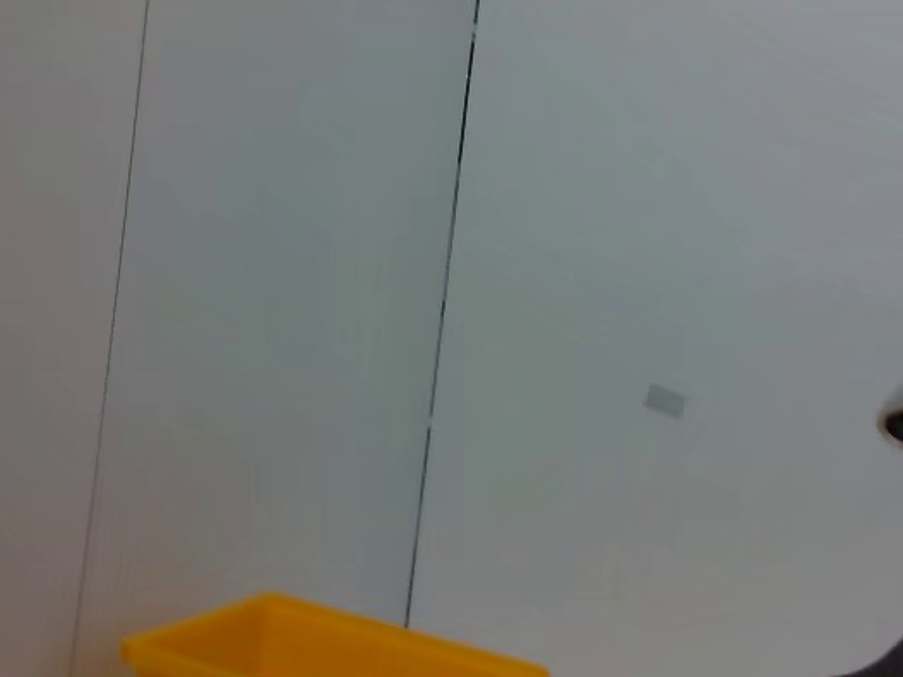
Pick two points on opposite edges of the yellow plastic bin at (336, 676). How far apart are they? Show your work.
Real size ≈ 21.2 cm
Edge pixels: (124, 661), (523, 661)
Size in the image = 523 - 124 = 399 px
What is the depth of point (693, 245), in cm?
81.7
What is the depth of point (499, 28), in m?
0.90
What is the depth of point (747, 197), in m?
0.80
